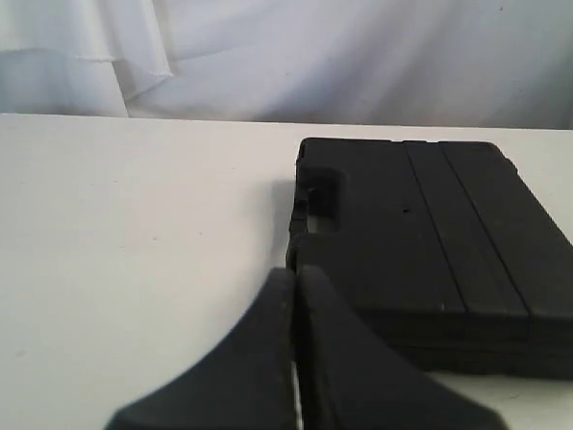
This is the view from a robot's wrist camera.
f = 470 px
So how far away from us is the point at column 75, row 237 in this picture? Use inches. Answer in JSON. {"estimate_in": 18.0}
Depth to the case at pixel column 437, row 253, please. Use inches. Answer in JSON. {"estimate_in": 13.4}
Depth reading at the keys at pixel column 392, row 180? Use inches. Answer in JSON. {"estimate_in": null}
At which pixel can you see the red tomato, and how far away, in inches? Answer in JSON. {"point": null, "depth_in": null}
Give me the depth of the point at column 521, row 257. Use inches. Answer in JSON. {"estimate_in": 13.4}
